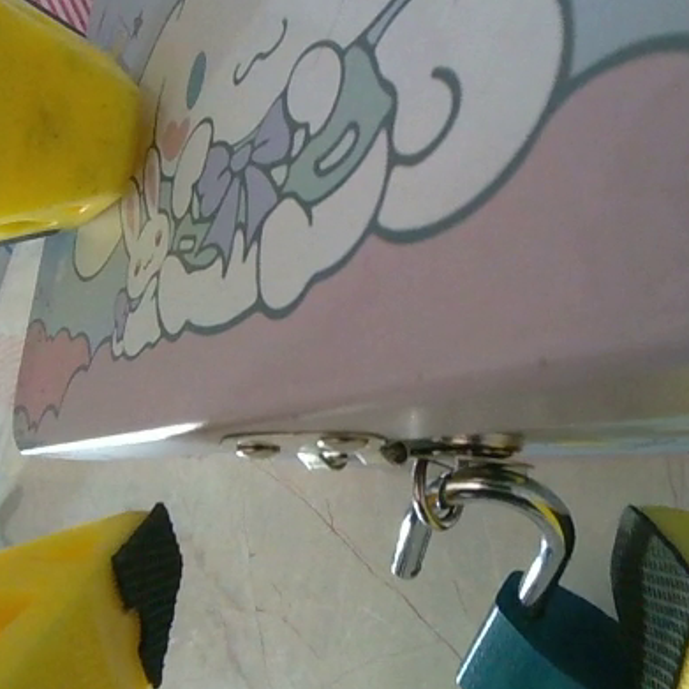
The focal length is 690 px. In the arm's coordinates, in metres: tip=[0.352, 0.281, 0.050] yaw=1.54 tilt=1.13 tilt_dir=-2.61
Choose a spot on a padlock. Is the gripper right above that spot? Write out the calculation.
Padlock: pixel (548, 647)
Going straight down, the gripper lands at: (565, 552)
Offset right in the picture ≈ 0.014 m (as if seen from straight overhead; perspective puts the point's pixel left of the landing spot)
Offset up in the picture ≈ -0.013 m
Picture right, in the arm's axes = (cos(yaw), sin(yaw)) = (cos(1.54), sin(1.54)) = (0.031, 1.000)
Picture up, in the arm's axes = (-sin(yaw), cos(yaw)) = (-1.000, 0.031)
Move = offset right × picture right + offset up × picture up = 0.014 × (0.031, 1.000) + (-0.013) × (-1.000, 0.031) = (0.013, 0.014) m
Goal = tip + move = (0.352, 0.281) + (0.013, 0.014) = (0.365, 0.295) m
Distance to move = √(0.013² + 0.014²) = 0.019 m
Lined up (within 0.02 m)? 0.019 < 0.02, so yes
